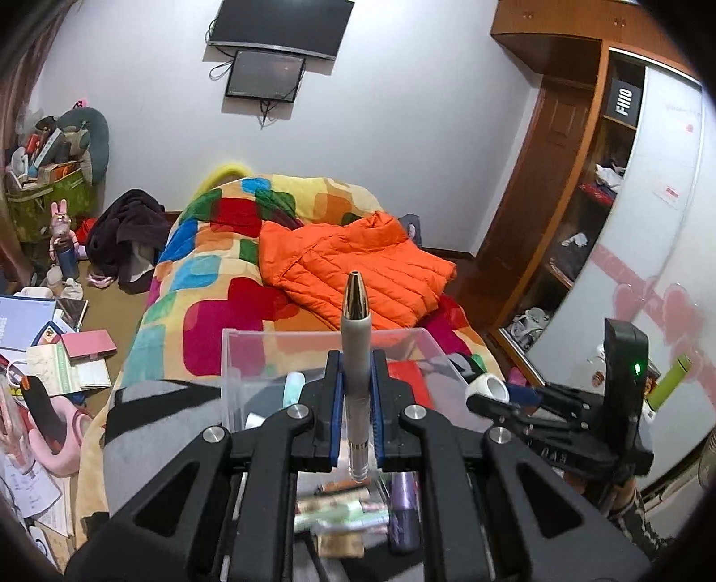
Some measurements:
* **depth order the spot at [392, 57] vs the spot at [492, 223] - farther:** The spot at [492, 223].
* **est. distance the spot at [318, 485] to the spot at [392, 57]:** 1.98m.
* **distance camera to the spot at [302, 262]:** 0.62m.
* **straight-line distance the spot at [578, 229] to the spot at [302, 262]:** 1.53m.
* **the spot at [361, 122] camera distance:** 1.52m.
